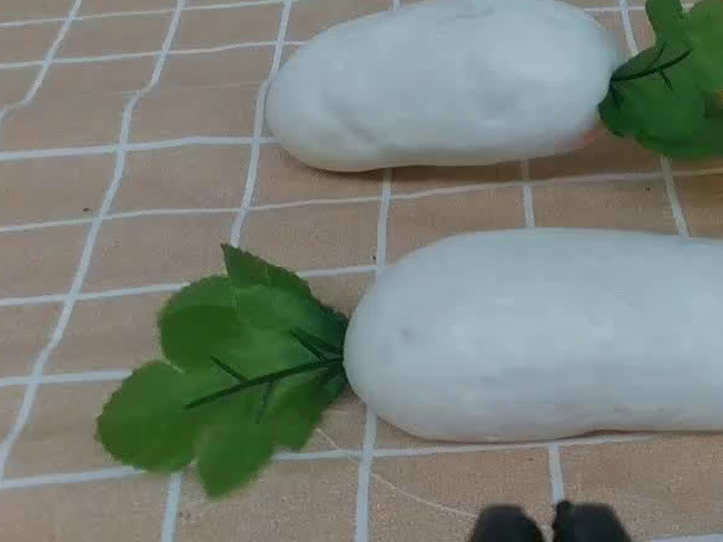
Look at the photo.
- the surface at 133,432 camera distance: 29 cm
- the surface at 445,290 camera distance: 27 cm
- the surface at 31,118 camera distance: 44 cm
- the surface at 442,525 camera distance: 27 cm
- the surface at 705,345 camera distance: 26 cm
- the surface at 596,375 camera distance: 26 cm
